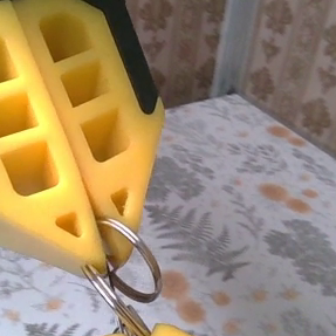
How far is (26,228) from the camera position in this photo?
93mm

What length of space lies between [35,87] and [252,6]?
869 mm

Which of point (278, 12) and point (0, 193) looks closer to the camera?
point (0, 193)

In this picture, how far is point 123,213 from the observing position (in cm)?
10.5

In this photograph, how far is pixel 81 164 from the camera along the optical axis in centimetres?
9.9

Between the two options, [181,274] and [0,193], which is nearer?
[0,193]

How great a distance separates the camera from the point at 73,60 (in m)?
0.100

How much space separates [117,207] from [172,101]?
34.02 inches

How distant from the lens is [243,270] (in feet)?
1.781

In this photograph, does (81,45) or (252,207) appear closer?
(81,45)

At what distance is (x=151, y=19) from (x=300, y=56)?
0.272 meters

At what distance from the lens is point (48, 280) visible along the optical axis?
497 millimetres

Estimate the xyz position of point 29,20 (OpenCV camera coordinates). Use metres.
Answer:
(-0.030, -0.032, 0.096)

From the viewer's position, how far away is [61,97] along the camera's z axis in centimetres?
9.8

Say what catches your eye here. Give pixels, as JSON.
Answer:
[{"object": "keyring", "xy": [115, 301]}]

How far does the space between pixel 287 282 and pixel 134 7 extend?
20.44 inches

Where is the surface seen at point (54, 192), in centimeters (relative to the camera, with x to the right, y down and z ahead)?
(-2.4, 0.5, 9.5)

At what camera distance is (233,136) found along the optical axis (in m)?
0.794
